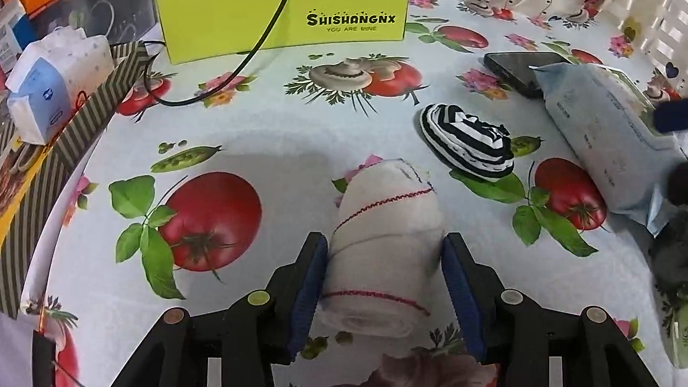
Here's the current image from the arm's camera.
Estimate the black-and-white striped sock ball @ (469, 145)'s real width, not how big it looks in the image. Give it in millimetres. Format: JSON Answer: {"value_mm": 39}
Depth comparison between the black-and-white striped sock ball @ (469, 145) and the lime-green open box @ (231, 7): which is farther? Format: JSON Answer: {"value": "lime-green open box"}
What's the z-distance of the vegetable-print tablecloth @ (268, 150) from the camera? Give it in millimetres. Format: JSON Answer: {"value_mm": 186}
